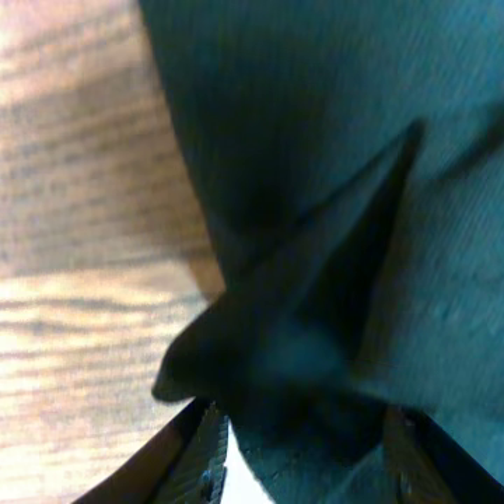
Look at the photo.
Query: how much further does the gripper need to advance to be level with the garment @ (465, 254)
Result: 2.6 centimetres.
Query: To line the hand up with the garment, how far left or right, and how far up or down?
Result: Right by 3.8 centimetres, up by 2.5 centimetres.
